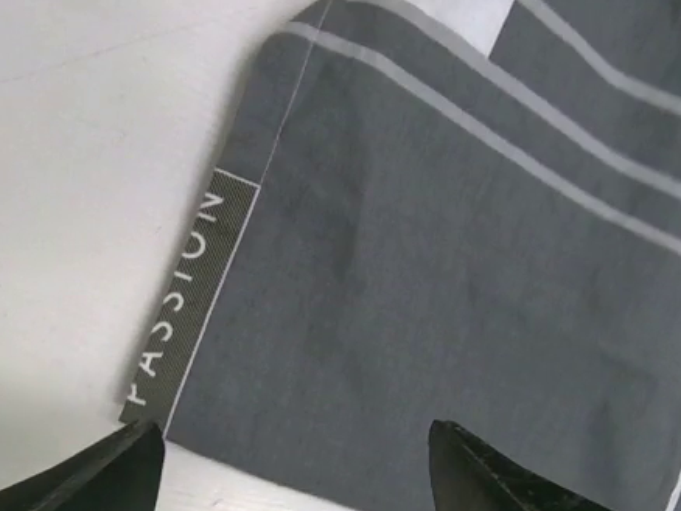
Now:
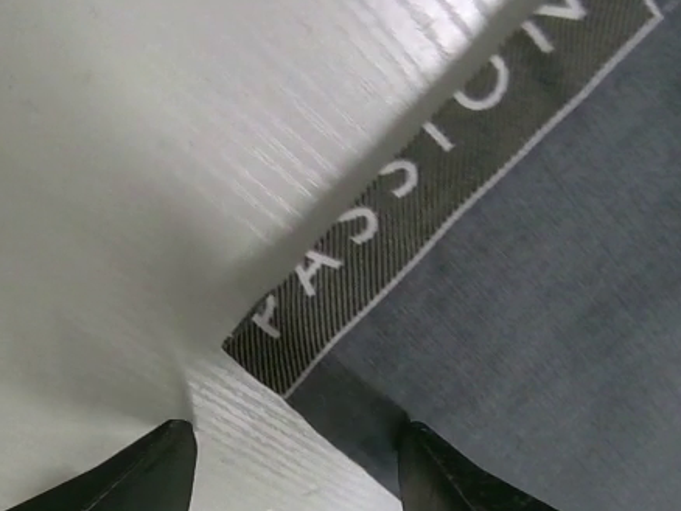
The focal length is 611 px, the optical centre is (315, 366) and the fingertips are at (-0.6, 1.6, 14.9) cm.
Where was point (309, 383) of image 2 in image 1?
[175, 424]
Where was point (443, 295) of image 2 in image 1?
[225, 350]
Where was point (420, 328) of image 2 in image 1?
[220, 372]
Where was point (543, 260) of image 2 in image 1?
[269, 312]
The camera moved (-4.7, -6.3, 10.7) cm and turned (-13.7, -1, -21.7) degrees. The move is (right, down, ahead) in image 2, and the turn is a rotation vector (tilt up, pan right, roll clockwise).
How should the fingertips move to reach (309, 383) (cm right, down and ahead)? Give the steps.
Match in image 1: (175, 424)
Lens distortion: small
Without the rotation = (175, 424) rotated by (13.7, 1, 21.7) degrees = (200, 226)
Disparity in y = 226 − 383 = -157 px
Pixels from centre = 226 − 366 = -140 px
Depth = (focal length × move down − pixels from centre × move ahead) / disparity = (611 × (-6.3) − (-140) × 10.7) / (-157) = (-3849.3 − (-1498)) / (-157) = -2351.3 / (-157) = 15.0 cm
Right of the camera = (x − centre x) × depth / focal length = (309 − 315) × 15.0 / 611 = -0.1 cm
Down from the camera = (y − centre y) × depth / focal length = (383 − 366) × 15.0 / 611 = 0.4 cm
From the fingertips = (right, down, depth) − fingertips = (-0.1, 0.4, 15.0) − (-0.6, 1.6, 14.9) = (0.5, -1.2, 0.1) cm
Between the fingers? maybe
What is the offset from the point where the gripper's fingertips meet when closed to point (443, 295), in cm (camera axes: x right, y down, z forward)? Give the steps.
Match in image 1: (225, 350)
Lens distortion: small
Without the rotation = (225, 350) rotated by (13.7, 1, 21.7) degrees = (273, 172)
Disparity in x = 273 − 443 = -170 px
Pixels from centre = 273 − 315 = -42 px
Depth = (focal length × move right − pixels from centre × move ahead) / disparity = (611 × (-4.7) − (-42) × 10.7) / (-170) = (-2871.7 − (-449.4)) / (-170) = -2422.3 / (-170) = 14.2 cm
Right of the camera = (x − centre x) × depth / focal length = (443 − 315) × 14.2 / 611 = 3.0 cm
Down from the camera = (y − centre y) × depth / focal length = (295 − 366) × 14.2 / 611 = -1.7 cm
From the fingertips = (right, down, depth) − fingertips = (3.0, -1.7, 14.2) − (-0.6, 1.6, 14.9) = (3.6, -3.3, -0.7) cm
Between the fingers? no
